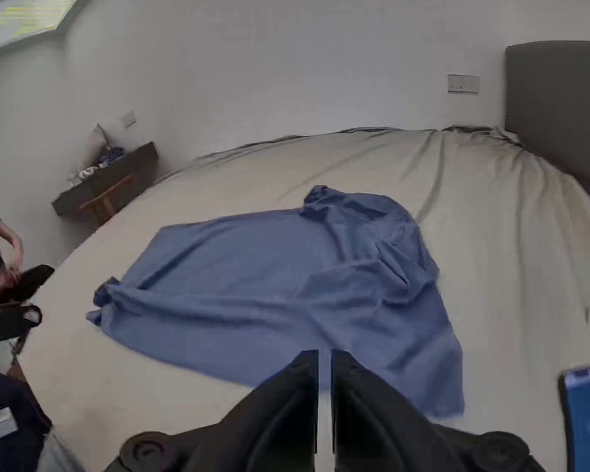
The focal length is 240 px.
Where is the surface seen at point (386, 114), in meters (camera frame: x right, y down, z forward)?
(0.464, -0.656, 1.130)

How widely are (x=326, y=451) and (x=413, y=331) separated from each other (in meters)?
0.165

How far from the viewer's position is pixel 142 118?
1.476 metres

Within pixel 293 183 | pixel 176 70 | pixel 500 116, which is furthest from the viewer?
pixel 176 70

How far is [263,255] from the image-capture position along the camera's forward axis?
1.475ft

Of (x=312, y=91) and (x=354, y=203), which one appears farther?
(x=312, y=91)

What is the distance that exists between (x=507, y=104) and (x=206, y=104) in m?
1.718

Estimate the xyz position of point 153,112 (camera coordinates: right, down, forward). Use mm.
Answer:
(-1027, -886, 1435)

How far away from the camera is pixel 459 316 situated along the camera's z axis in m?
0.247

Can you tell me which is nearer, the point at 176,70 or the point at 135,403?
the point at 135,403

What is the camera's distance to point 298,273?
0.385 metres

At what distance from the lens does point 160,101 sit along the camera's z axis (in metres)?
1.375

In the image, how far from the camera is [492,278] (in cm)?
27.3

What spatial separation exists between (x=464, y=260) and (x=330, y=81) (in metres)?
1.161

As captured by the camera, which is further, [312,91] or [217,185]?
[312,91]

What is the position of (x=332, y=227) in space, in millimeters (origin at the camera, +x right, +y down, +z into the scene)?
(71, -16, 456)

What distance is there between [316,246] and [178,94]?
153.2cm

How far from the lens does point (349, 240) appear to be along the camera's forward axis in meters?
0.408

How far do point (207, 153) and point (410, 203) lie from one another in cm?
144.2

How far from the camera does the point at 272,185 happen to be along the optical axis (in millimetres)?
751

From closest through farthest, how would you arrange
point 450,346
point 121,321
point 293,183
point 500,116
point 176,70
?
point 450,346, point 121,321, point 293,183, point 500,116, point 176,70

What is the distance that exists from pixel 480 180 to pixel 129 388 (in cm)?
87.4

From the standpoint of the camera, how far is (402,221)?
0.420m
